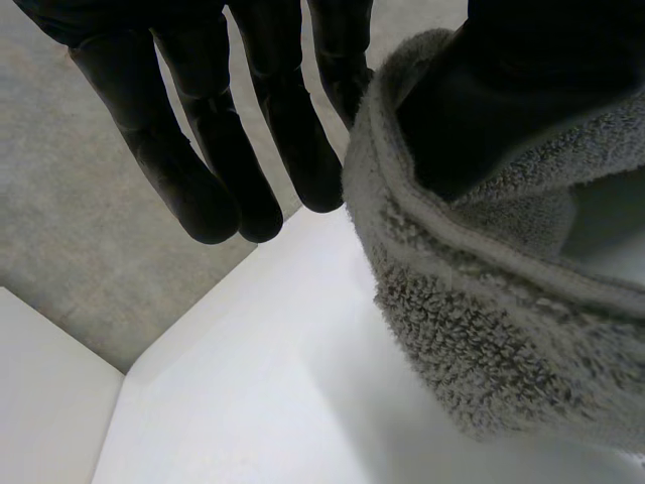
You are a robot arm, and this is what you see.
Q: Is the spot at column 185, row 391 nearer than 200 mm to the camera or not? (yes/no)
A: No
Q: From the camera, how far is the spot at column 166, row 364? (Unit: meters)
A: 0.578 m
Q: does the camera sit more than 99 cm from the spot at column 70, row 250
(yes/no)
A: No
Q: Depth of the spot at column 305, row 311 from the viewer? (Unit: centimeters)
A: 41.6 cm
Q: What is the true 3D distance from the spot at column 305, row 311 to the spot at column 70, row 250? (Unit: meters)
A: 0.447 m
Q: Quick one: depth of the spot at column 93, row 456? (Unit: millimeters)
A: 490 mm
